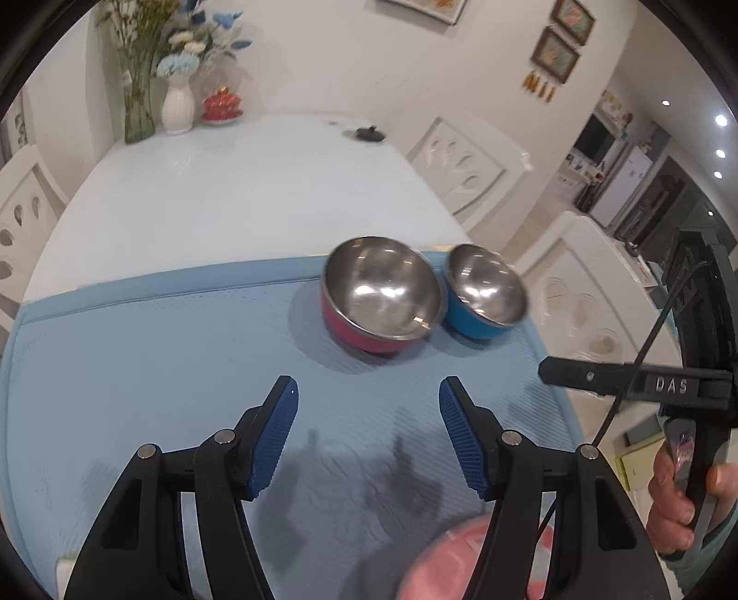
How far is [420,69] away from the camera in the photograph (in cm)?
62.1

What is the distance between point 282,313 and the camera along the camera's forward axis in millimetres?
278

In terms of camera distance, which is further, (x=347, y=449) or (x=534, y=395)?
(x=534, y=395)

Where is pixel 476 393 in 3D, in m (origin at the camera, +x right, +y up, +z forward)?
(0.121, -0.093, 0.282)

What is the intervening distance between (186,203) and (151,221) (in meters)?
0.06

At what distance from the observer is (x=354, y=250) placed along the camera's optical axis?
0.28 metres

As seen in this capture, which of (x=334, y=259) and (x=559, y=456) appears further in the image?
(x=334, y=259)

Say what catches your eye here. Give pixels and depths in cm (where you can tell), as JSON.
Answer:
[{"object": "red bowl", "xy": [381, 298], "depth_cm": 29.8}, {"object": "blue mat", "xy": [152, 351], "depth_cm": 21.4}, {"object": "white plate", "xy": [65, 570]}, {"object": "blue bowl", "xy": [485, 293], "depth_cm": 33.5}]

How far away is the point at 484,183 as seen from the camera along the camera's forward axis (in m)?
0.54

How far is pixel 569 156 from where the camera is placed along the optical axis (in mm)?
2508

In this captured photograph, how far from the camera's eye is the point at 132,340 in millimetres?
210

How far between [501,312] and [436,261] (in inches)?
4.67

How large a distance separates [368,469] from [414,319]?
0.15m

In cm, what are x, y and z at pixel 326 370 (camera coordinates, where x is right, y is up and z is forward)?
(-3.7, -5.9, 25.8)

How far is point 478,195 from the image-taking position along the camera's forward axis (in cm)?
55.7

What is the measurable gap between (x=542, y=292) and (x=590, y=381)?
33.0 centimetres

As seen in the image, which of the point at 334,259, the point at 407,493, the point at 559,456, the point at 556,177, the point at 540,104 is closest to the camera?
the point at 559,456

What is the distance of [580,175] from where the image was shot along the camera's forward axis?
276.8 centimetres
